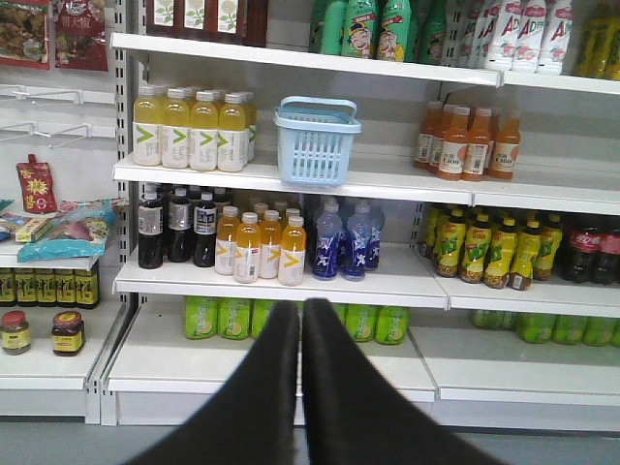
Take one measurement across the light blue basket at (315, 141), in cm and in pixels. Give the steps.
Physical span ~ 16.0 cm
Opposite edges: (278, 138), (352, 144)
Span in the image = sqrt((352 - 278)**2 + (144 - 138)**2) = 74 px
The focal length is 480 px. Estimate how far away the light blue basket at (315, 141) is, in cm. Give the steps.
Depth = focal length * physical span / span in the image = 480 * 16.0 / 74 = 103.8 cm
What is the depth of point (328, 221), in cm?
118.6
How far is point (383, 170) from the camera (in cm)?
126.7
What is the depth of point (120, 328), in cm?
146.1
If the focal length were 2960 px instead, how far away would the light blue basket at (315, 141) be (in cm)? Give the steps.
Depth = focal length * physical span / span in the image = 2960 * 16.0 / 74 = 640.0 cm
